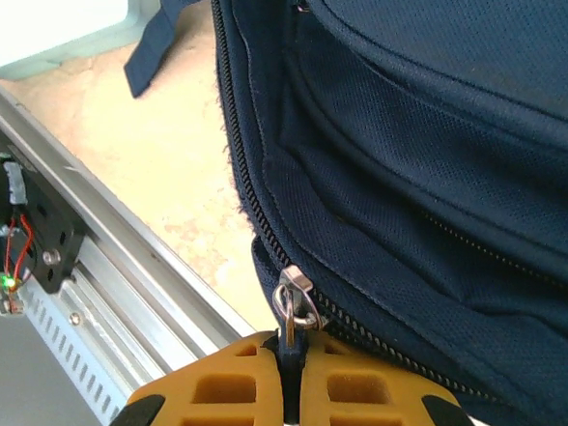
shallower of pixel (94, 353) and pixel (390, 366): pixel (390, 366)
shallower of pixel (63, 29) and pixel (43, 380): pixel (63, 29)
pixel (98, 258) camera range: 28.0 cm
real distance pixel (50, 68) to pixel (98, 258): 15.7 cm
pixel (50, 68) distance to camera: 30.2 cm
